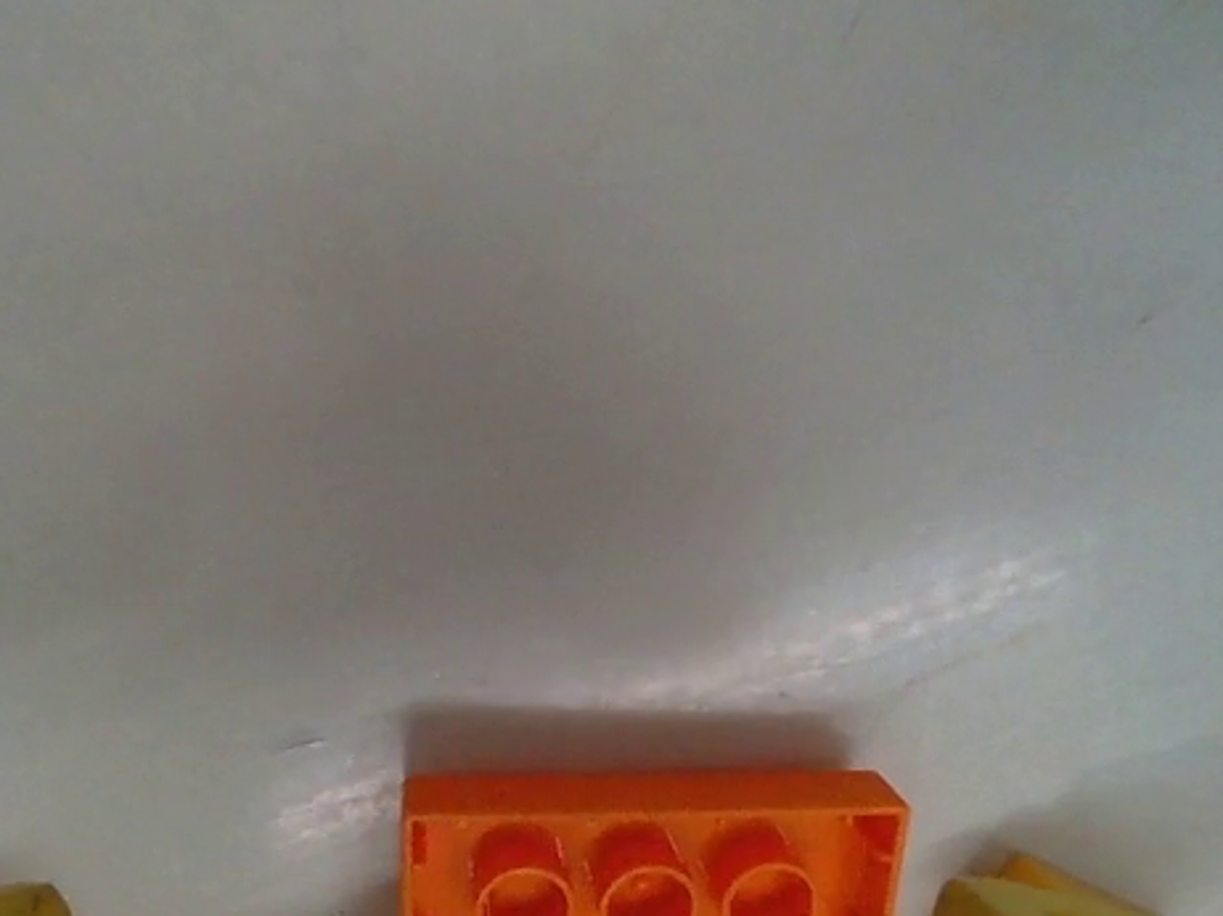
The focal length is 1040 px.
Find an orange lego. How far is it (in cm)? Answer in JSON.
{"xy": [615, 893], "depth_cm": 13.5}
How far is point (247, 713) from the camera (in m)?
0.135
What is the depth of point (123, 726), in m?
0.135
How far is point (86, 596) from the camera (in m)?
0.130
